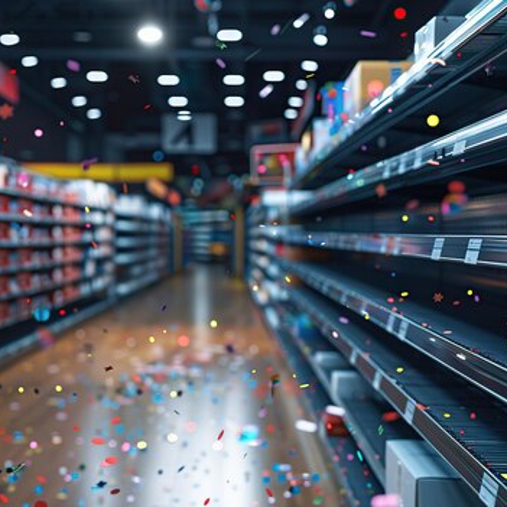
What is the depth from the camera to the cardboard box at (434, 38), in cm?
243.0
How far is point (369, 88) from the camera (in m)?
3.951
